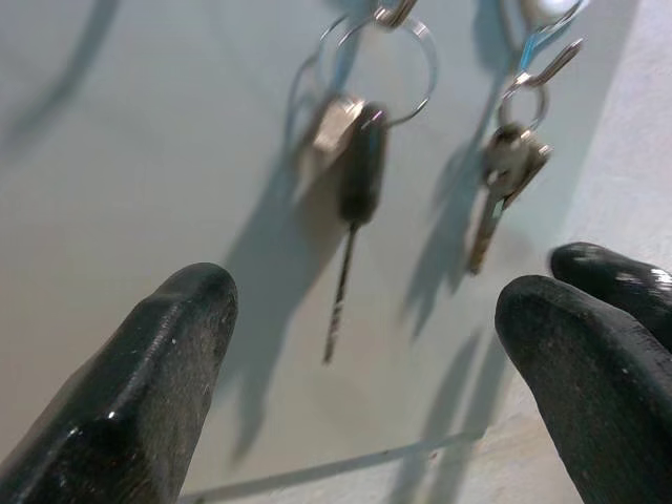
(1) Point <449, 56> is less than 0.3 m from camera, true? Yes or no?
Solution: Yes.
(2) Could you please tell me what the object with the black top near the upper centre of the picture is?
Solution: It looks like a key with a black head and a thin metal blade.
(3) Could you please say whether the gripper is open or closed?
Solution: The gripper is open.
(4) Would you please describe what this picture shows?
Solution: Two sets of keys hang from metal hooks on a pale board, with the dark fingers of a gripper in the foreground.
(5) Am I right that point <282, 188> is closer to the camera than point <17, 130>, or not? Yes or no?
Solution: No.
